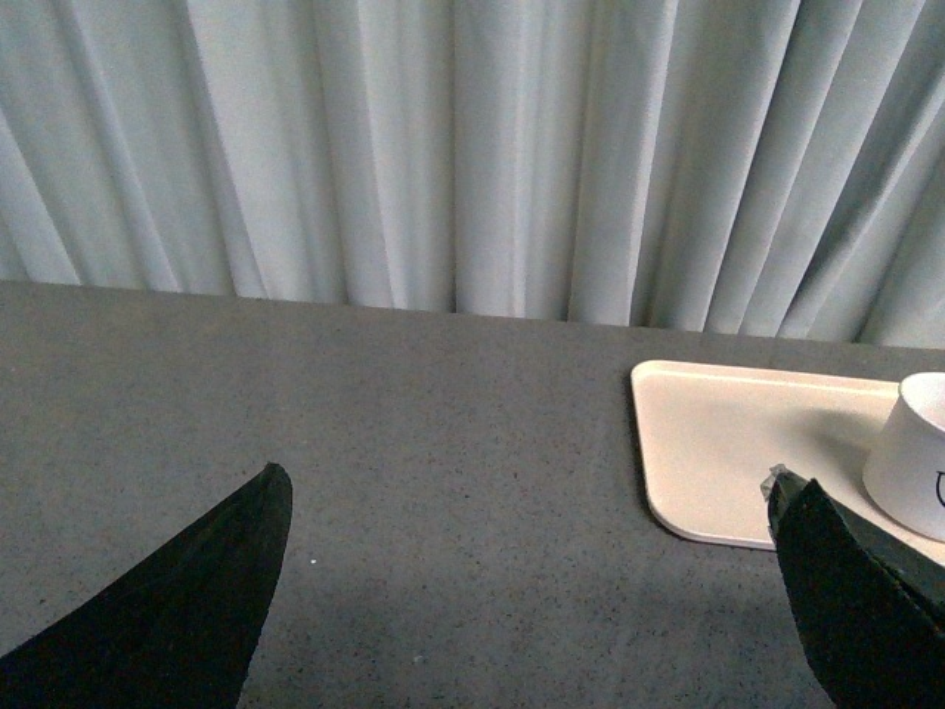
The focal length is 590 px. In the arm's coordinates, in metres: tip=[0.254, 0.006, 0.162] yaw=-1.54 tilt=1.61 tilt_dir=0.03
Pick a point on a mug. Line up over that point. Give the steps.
Mug: pixel (911, 449)
Going straight down, the gripper lands: below the image
Error right in the image ~ 0.278 m
Error up in the image ~ 0.224 m
Image right, in the arm's axes = (cos(yaw), sin(yaw)) = (cos(-1.54), sin(-1.54)) = (0.031, -1.000)
Image up, in the arm's axes = (-sin(yaw), cos(yaw)) = (1.000, 0.031)
Move = error right * image right + error up * image up = 0.278 * (0.031, -1.000) + 0.224 * (1.000, 0.031) = (0.233, -0.271) m
Target = tip + move = (0.254, 0.006) + (0.233, -0.271) = (0.487, -0.265) m
Distance to move = sqrt(0.233**2 + (-0.271)**2) = 0.357 m
Already lined up (within 0.02 m)? 0.357 >= 0.02, so no
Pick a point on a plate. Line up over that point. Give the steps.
Plate: pixel (739, 443)
Going straight down, the gripper lands: below the image
Error right in the image ~ 0.219 m
Error up in the image ~ 0.317 m
Image right, in the arm's axes = (cos(yaw), sin(yaw)) = (cos(-1.54), sin(-1.54)) = (0.031, -1.000)
Image up, in the arm's axes = (-sin(yaw), cos(yaw)) = (1.000, 0.031)
Move = error right * image right + error up * image up = 0.219 * (0.031, -1.000) + 0.317 * (1.000, 0.031) = (0.324, -0.209) m
Target = tip + move = (0.254, 0.006) + (0.324, -0.209) = (0.578, -0.203) m
Distance to move = sqrt(0.324**2 + (-0.209)**2) = 0.386 m
Already lined up (within 0.02 m)? 0.386 >= 0.02, so no
